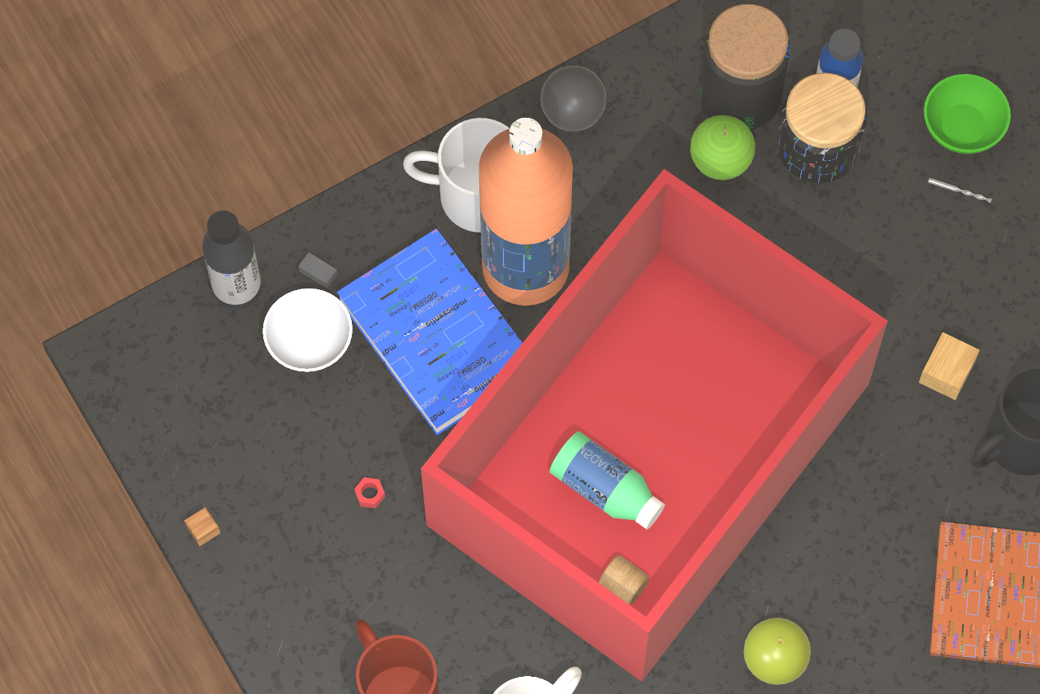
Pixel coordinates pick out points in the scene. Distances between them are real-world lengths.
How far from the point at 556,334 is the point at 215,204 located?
3.681 ft

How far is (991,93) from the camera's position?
310.7cm

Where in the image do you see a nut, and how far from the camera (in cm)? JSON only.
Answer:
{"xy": [370, 483], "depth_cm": 296.8}

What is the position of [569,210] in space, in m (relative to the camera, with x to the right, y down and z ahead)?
(0.048, -0.131, 2.904)

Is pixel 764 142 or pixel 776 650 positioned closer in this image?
pixel 776 650

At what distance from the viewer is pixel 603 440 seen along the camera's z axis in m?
2.99

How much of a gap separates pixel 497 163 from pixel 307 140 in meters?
1.17

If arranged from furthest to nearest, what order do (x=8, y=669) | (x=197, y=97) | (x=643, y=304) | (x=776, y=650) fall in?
(x=197, y=97) > (x=8, y=669) > (x=643, y=304) > (x=776, y=650)

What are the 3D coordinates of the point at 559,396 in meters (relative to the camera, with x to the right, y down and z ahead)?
(0.039, 0.049, 3.008)

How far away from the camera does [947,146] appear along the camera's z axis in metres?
3.08

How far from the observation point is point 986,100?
3114mm

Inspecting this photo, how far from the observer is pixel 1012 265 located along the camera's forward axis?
120.52 inches

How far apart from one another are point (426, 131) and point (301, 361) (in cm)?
98.7

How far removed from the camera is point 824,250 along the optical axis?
3067 mm

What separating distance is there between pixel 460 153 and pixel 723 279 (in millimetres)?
298

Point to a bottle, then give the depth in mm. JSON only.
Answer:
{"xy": [231, 262], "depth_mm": 2937}

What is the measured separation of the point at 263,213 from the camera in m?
3.91

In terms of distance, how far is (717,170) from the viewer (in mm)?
3055

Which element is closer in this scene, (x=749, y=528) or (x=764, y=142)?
(x=749, y=528)
